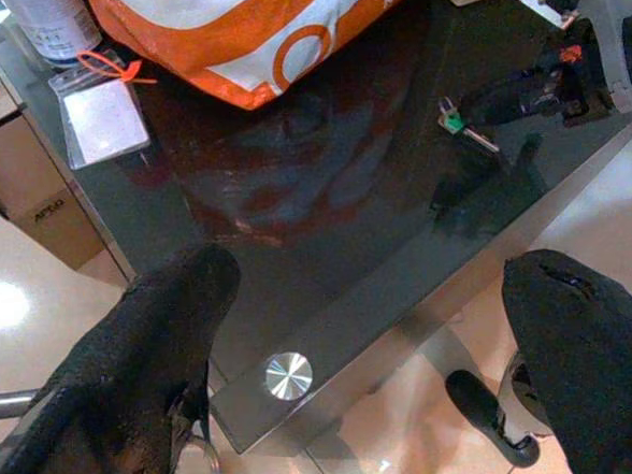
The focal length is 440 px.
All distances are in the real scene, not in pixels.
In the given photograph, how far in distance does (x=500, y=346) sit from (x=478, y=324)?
5.4 centimetres

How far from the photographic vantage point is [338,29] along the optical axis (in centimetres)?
33.9

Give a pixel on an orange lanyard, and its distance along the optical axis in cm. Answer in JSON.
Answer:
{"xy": [103, 121], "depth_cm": 34.8}

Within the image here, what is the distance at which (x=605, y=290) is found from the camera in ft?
0.247

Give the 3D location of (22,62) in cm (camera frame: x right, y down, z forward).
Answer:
(-25.7, -15.2, 38.1)

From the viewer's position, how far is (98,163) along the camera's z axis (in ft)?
1.101

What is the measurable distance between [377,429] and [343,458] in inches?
2.95

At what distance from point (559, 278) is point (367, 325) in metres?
0.206

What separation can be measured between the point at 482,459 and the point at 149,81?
2.423 ft

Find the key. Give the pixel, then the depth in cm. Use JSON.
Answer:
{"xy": [458, 126], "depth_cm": 34.8}

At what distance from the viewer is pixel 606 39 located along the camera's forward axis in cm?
23.5

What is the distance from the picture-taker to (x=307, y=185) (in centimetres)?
33.1

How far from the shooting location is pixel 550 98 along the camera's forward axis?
0.913ft

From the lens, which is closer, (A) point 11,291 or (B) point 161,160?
(B) point 161,160

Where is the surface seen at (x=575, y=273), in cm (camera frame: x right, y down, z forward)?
(4.9, 0.7, 8.1)

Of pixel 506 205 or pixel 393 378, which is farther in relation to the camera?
pixel 393 378

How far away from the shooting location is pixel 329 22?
0.326 metres

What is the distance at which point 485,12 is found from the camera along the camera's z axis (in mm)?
419

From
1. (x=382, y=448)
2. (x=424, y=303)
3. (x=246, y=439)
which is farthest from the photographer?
(x=382, y=448)
